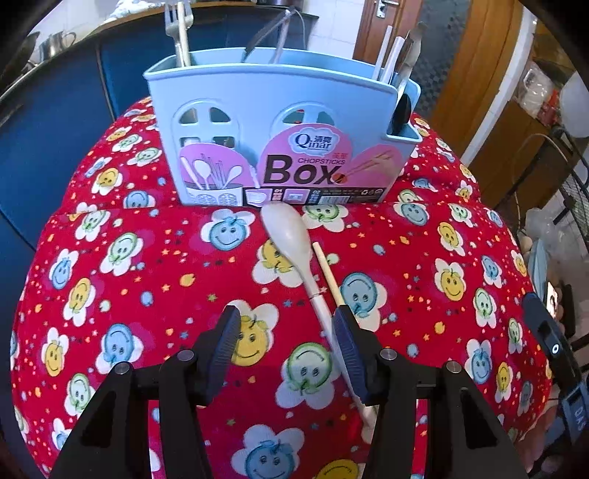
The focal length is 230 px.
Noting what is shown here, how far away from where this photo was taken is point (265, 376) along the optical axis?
110 millimetres

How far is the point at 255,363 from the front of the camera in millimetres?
114

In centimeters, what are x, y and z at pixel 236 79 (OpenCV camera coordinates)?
(-2.6, -8.6, 8.7)

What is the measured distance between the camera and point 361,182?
0.167 metres

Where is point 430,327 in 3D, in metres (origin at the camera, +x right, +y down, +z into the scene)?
(0.098, 0.052, 0.130)

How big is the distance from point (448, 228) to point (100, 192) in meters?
0.352

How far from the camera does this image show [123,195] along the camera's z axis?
0.177 m

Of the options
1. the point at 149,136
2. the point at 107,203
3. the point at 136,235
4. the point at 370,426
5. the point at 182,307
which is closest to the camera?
the point at 370,426

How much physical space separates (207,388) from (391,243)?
0.499 feet

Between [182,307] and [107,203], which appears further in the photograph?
[107,203]

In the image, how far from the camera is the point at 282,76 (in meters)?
0.088

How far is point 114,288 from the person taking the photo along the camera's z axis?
4.83 inches

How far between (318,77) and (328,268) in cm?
11.1

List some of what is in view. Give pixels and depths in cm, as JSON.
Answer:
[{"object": "single wooden chopstick", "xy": [329, 274], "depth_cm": 13.9}, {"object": "pale blue utensil box", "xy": [272, 122], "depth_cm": 11.1}, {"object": "cream spoon", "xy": [291, 235], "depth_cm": 14.5}]

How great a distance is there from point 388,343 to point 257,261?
0.098 m

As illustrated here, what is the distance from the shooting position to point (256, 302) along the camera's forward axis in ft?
0.430

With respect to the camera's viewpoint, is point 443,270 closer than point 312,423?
No

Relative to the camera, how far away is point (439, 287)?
145 mm
